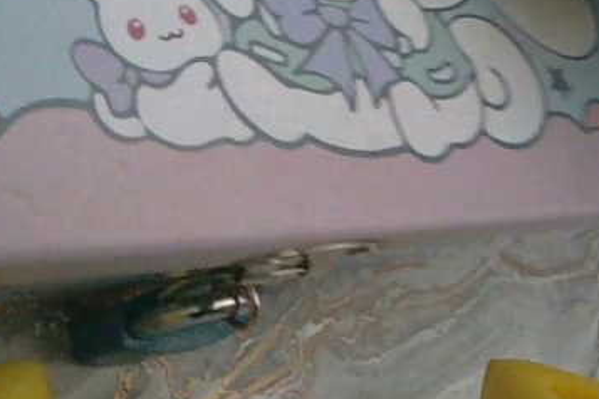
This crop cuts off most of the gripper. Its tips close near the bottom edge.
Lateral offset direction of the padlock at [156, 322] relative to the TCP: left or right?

left

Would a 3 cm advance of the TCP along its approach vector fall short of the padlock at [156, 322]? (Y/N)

N

